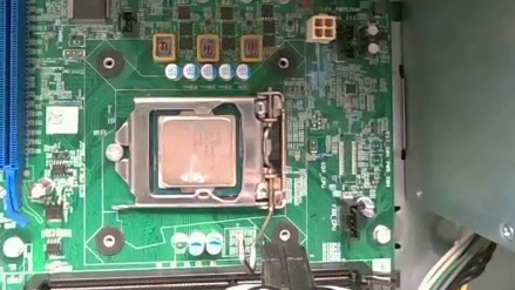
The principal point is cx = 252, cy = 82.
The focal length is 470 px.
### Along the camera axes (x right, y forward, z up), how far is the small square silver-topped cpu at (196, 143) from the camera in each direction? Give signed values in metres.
(-0.023, 0.192, -0.025)

